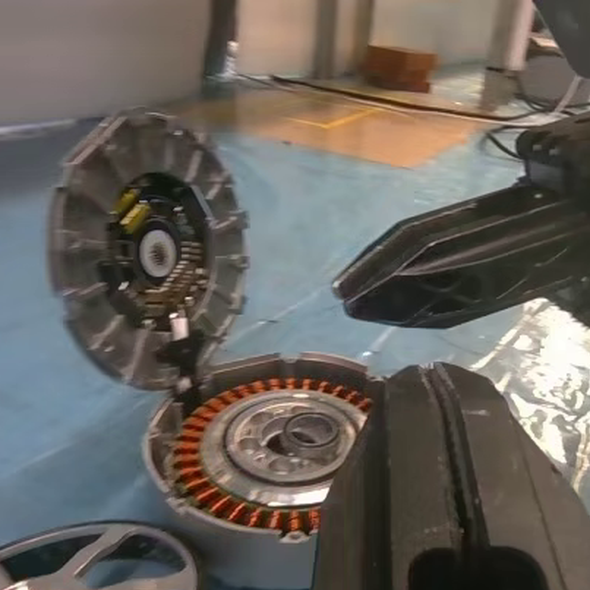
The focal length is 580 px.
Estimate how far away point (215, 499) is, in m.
0.171
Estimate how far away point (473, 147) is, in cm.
75.3
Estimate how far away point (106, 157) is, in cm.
16.5
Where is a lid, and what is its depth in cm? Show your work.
Pixel: (148, 223)
Endpoints: (147, 111), (147, 388)
Apparent size = 388 − 111 = 277 px
Actual size ≈ 8.8 cm
Depth = focal length × actual size ÷ apparent size = 580 × 8.8 ÷ 277 = 18.4 cm
